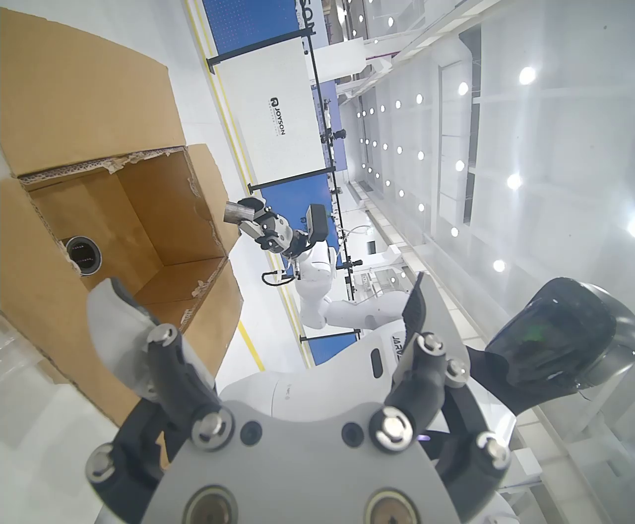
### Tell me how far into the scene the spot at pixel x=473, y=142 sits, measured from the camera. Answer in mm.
4963 millimetres

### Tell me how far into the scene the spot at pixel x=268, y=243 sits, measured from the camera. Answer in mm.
461 millimetres

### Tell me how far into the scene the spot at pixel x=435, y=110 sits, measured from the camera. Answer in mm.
5608 millimetres

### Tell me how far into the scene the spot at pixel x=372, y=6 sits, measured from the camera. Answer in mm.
5251 millimetres

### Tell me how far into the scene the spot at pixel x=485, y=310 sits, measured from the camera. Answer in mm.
5118 millimetres

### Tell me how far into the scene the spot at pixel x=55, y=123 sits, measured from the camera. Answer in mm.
181 millimetres

